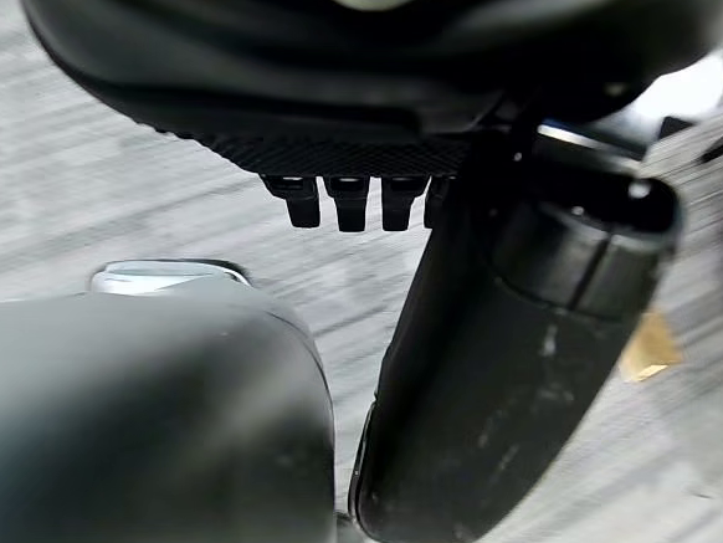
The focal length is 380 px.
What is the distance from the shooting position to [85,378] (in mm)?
101

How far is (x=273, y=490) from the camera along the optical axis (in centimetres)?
12.2

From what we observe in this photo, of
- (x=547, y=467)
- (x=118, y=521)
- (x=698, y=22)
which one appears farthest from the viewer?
(x=118, y=521)

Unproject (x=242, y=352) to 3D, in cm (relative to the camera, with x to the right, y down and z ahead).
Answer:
(-4.1, 2.8, 13.2)

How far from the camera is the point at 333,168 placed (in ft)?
0.28

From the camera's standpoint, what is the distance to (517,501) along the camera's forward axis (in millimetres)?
69

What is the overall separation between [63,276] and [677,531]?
1090 mm

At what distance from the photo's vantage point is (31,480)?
0.09m

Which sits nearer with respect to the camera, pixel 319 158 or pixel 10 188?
pixel 319 158

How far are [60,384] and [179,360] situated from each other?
0.091ft

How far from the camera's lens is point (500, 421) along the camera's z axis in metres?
0.06

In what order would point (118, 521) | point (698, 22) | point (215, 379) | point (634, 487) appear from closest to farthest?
point (698, 22)
point (118, 521)
point (215, 379)
point (634, 487)

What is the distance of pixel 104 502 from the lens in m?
0.10

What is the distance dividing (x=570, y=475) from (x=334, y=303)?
49.1 cm

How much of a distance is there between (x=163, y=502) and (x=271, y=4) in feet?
0.38

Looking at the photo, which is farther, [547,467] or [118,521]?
[118,521]

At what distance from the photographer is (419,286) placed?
0.07 metres

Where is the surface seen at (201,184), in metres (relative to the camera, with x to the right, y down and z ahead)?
(-0.271, -0.147, 0.661)

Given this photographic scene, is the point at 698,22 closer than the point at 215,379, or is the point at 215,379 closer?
the point at 698,22

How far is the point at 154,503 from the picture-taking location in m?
0.10

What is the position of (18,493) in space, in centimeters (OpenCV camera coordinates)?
(-8.0, 5.2, 9.0)

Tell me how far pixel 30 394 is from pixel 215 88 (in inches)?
4.56

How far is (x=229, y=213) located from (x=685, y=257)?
862 millimetres
